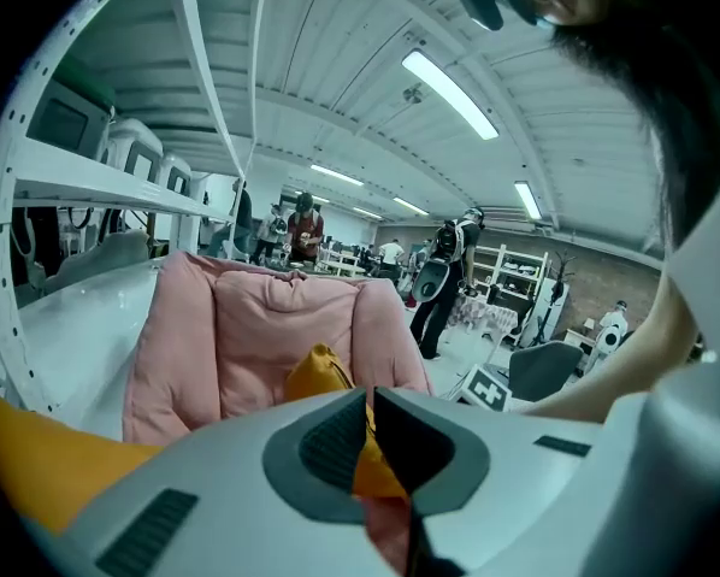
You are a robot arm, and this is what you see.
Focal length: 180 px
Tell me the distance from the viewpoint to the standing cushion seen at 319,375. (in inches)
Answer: ~12.4 inches
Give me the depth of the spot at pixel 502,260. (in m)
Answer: ~3.471 meters
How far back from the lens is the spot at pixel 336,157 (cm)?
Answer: ~350.6 centimeters
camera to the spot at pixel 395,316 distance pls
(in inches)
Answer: ~20.0 inches
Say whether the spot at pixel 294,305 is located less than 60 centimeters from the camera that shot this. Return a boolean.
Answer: true
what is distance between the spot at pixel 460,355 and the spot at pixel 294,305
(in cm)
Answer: ~229.7 centimeters
